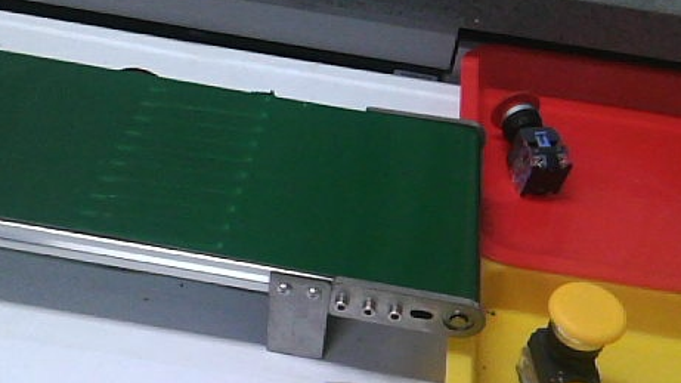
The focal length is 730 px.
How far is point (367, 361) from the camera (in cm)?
42.9
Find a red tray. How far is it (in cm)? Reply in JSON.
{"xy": [675, 198], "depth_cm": 53.9}
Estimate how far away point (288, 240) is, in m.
0.396
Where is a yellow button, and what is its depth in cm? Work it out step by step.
Position in the image: (590, 320)
Edges: (550, 316), (625, 316)
Apparent size = 625 - 550 = 75 px
True size ~ 3.6 cm
Depth = focal length * true size / apparent size = 730 * 3.6 / 75 = 35.0 cm
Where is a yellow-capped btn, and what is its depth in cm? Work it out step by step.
Position in the image: (557, 368)
Edges: (532, 332), (595, 364)
Apparent size = sqrt((595 - 532)**2 + (364 - 332)**2) = 71 px
True size ~ 3.9 cm
Depth = focal length * true size / apparent size = 730 * 3.9 / 71 = 40.1 cm
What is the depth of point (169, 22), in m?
0.649
